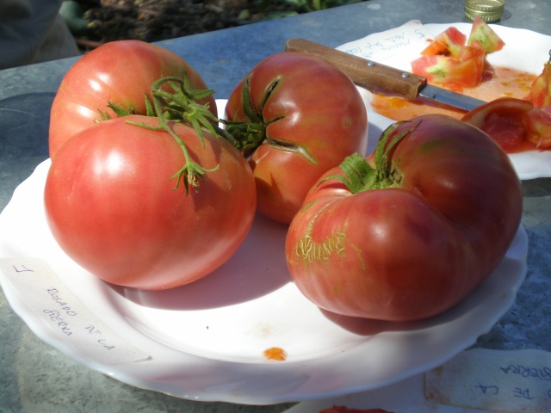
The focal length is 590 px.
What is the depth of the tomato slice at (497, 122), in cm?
36.6
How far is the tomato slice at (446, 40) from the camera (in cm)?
47.4
